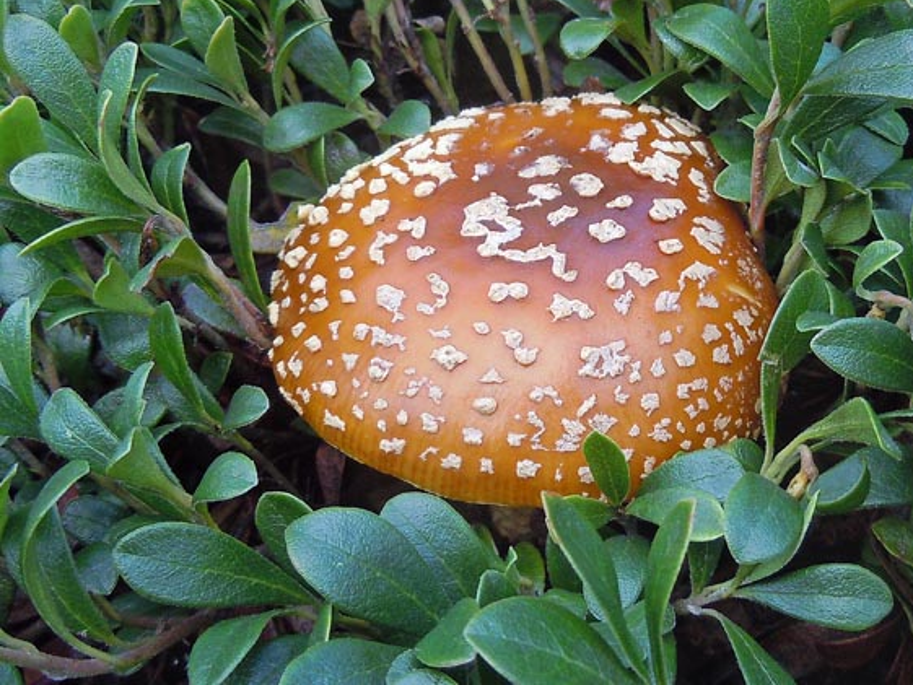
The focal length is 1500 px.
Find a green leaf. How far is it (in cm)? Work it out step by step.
Position in the image: (200, 568)
Edges: (114, 550), (311, 597)
Size in the image = sqrt((311 - 114)**2 + (597 - 550)**2) = 203 px
Real size ~ 2.6 cm
Depth = focal length * real size / size in the image = 1500 * 2.6 / 203 = 19.2 cm
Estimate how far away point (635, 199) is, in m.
0.236
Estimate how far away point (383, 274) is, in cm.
23.0
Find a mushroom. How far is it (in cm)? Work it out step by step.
Position in the image: (524, 300)
Edges: (275, 339), (759, 266)
Size in the image = sqrt((759 - 275)**2 + (339 - 266)**2) = 489 px
Real size ~ 7.4 cm
Depth = focal length * real size / size in the image = 1500 * 7.4 / 489 = 22.7 cm
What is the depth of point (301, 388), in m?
0.231
